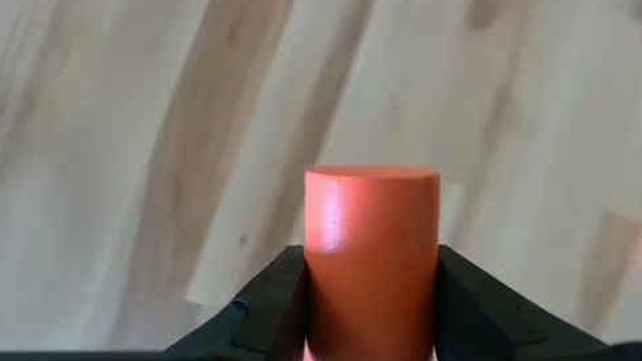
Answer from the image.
What's the depth to the spot at (437, 27)? I need it in centimetres. Tell me briefly. -> From the viewpoint of this photo, the spot at (437, 27) is 26.2 centimeters away.
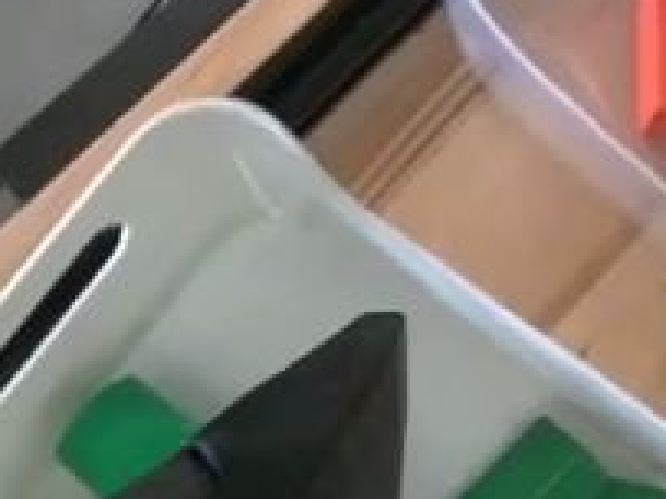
What's the depth to the spot at (628, 283)? I need it in centimetres. Tell me briefly. -> From the viewpoint of this photo, the spot at (628, 283) is 31.4 centimeters away.
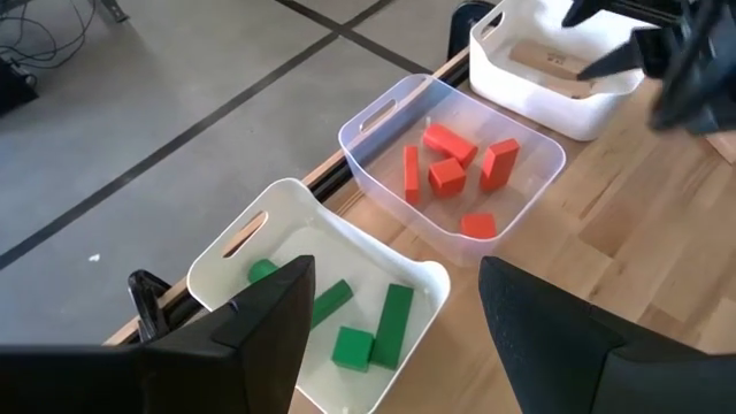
What's the depth to the spot at (625, 332)? I need it in centimetres. Tell me briefly. -> From the viewpoint of this photo, the spot at (625, 332) is 6.5 centimeters away.
